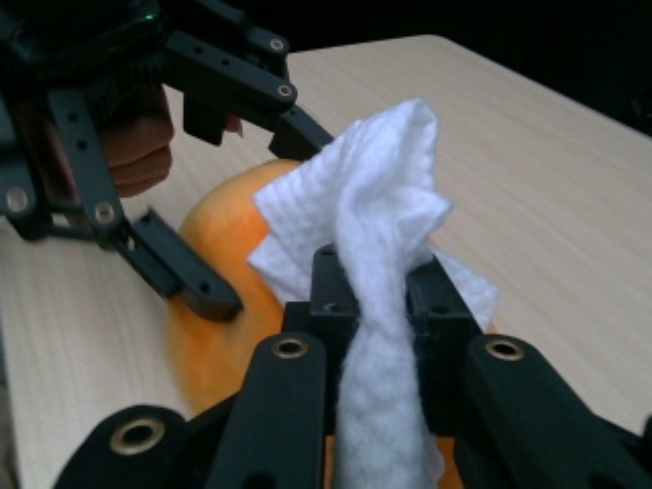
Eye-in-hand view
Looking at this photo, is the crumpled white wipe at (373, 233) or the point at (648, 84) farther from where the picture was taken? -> point at (648, 84)
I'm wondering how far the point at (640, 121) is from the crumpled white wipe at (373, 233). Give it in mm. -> 1843
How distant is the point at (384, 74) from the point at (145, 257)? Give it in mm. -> 485
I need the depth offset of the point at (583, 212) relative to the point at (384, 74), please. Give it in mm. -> -185
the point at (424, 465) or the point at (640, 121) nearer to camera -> point at (424, 465)
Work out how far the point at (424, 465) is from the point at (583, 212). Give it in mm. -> 360
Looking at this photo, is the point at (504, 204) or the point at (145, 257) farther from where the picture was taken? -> point at (504, 204)
